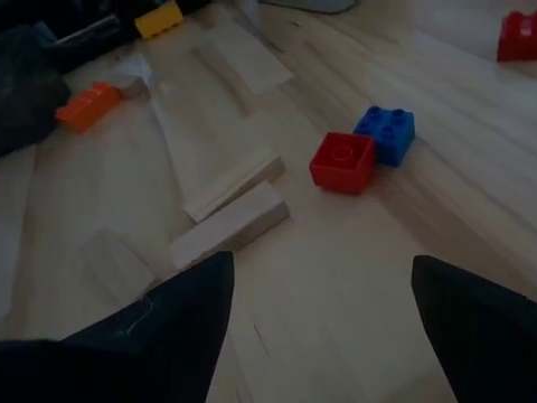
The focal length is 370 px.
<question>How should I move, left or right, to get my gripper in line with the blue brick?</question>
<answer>To grasp the blue brick, the jaws have to slide right.</answer>
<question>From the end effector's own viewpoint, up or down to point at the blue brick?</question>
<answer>Seen from the hand camera, aiming at the blue brick calls for a shift up.</answer>
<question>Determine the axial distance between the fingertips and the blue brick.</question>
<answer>Along the tool axis, the blue brick sits beyond the tool tip by 13.0 centimetres.</answer>
